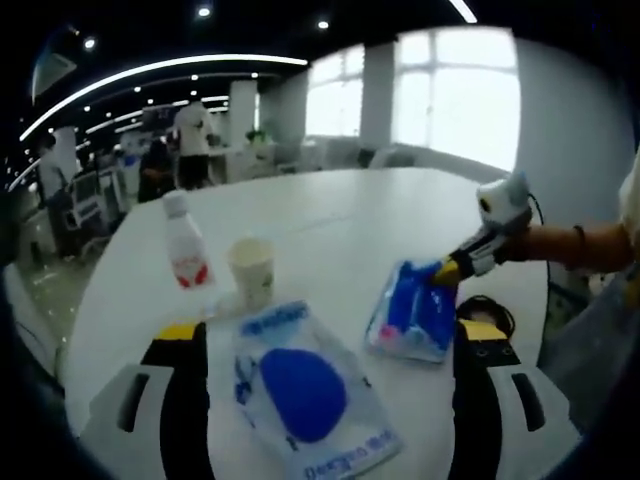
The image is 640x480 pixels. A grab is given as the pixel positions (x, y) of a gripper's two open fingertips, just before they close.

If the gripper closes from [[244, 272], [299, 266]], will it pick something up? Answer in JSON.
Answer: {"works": false, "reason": "finger_hits_object"}

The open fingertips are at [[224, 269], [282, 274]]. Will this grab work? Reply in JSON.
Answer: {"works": true}

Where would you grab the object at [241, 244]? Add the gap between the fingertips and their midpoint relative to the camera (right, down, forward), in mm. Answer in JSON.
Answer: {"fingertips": [[224, 273], [282, 263]], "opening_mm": 87, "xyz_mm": [-107, 49, 286]}

